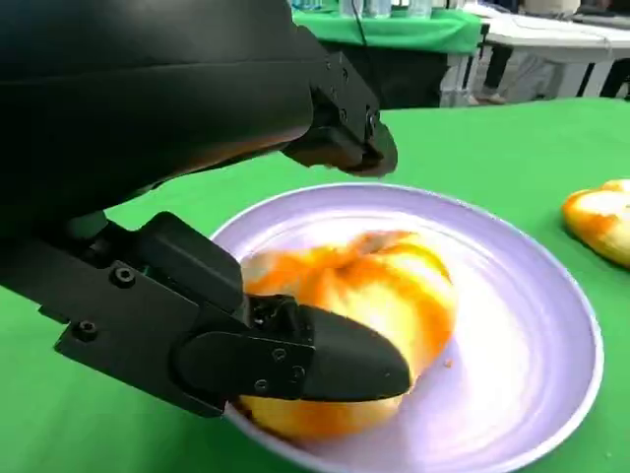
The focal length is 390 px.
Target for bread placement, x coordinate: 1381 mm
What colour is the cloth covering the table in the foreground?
Bright green
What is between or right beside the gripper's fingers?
A soft-looking orange and pale yellow bread-like item is at the gripper's fingers.
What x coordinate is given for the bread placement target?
1381 mm
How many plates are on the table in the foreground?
There is one plate.
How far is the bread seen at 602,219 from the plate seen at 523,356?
14.0 cm.
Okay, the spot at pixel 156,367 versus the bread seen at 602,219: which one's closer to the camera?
The spot at pixel 156,367.
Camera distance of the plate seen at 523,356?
18.2 cm.
